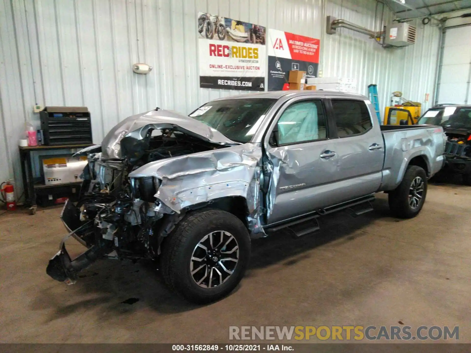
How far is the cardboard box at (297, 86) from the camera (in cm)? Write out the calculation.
Opposite edges: (289, 86), (305, 86)
Physical span ≈ 40.8 cm
Apparent span = 305 - 289 = 16 px
Focal length ≈ 320 px
Depth = focal length × physical span / apparent span = 320 × 40.8 / 16 = 816.0 cm
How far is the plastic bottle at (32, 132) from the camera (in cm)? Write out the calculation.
Opposite edges: (29, 122), (33, 146)
Physical span ≈ 37.1 cm
Apparent span = √((33 - 29)² + (146 - 122)²) = 24 px
Depth = focal length × physical span / apparent span = 320 × 37.1 / 24 = 494.7 cm
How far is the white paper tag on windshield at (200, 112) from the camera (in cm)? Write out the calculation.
Opposite edges: (189, 116), (212, 106)
Physical span ≈ 29.9 cm
Apparent span = √((212 - 189)² + (116 - 106)²) = 25 px
Depth = focal length × physical span / apparent span = 320 × 29.9 / 25 = 382.7 cm
